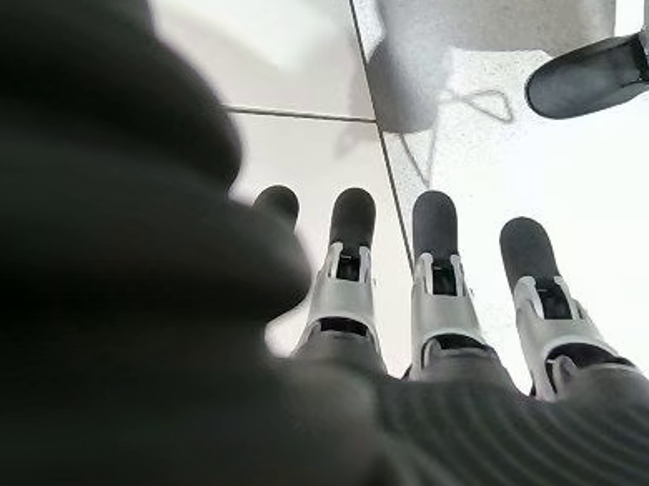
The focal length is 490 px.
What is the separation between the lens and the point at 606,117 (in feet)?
1.549

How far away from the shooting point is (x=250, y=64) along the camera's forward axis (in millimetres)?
290

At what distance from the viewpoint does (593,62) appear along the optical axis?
43.9 cm

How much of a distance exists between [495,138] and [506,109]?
33 mm

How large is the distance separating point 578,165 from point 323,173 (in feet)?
0.969

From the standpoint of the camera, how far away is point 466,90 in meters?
0.511

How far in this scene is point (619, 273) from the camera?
0.494 m

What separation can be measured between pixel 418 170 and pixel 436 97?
3.25 inches

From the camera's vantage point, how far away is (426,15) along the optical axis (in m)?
0.510

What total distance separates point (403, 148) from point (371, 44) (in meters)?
0.123

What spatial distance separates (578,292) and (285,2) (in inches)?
16.01

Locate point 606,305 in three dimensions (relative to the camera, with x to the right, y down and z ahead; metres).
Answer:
(0.290, 0.064, 0.504)

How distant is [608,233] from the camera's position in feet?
1.611

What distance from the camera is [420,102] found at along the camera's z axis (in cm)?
53.0

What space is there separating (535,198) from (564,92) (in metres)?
0.112

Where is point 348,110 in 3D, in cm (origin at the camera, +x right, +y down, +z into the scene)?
(2.0, -11.3, 41.1)

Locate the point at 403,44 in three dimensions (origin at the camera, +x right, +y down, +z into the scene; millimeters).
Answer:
(87, -220, 524)

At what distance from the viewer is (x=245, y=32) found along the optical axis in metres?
0.292
